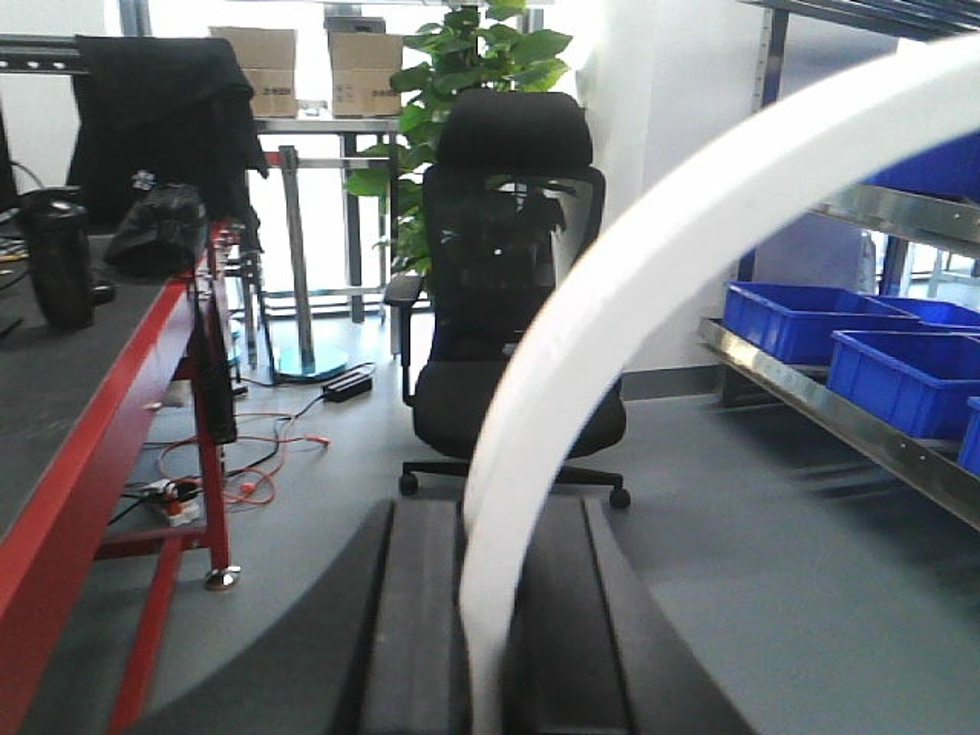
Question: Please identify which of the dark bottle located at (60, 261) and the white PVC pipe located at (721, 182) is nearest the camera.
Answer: the white PVC pipe

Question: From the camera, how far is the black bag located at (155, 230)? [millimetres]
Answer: 1362 mm

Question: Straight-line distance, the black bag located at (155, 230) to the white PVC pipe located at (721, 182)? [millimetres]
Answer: 1430 mm

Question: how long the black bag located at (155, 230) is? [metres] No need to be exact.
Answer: 0.21 m

